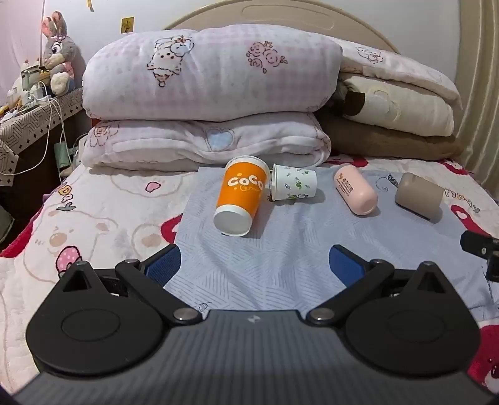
Input: Give me the width of the orange COCO cup seen at (246, 173), please. Roughly is fine. Say it as you would aloud.
Output: seven centimetres
Input: Can you see whether the blue-grey cloth or the orange COCO cup seen at (246, 173) is farther from the camera?
Output: the orange COCO cup
Input: How far away does the white leaf-print paper cup seen at (290, 183) sit from the point where this was shot? Roughly is fine. Say it as you would aloud.
Output: forty-two centimetres
Input: What is the direct line distance between the white leaf-print paper cup seen at (290, 183) and the orange COCO cup seen at (246, 173)? Roughly is fine. Say it as you would aloud.
Output: eight centimetres
